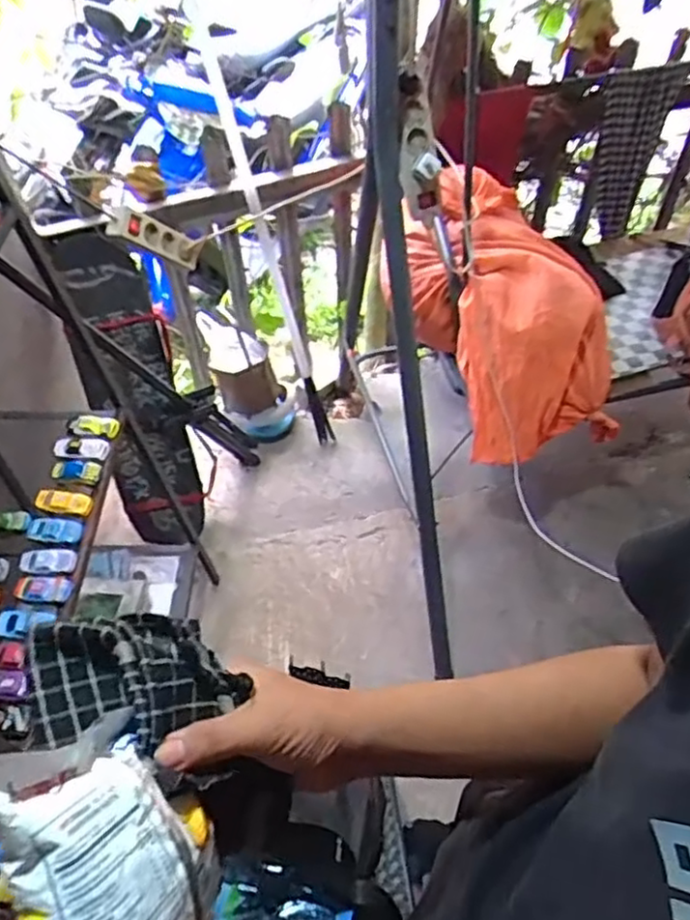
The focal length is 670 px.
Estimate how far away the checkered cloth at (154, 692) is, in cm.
36.1
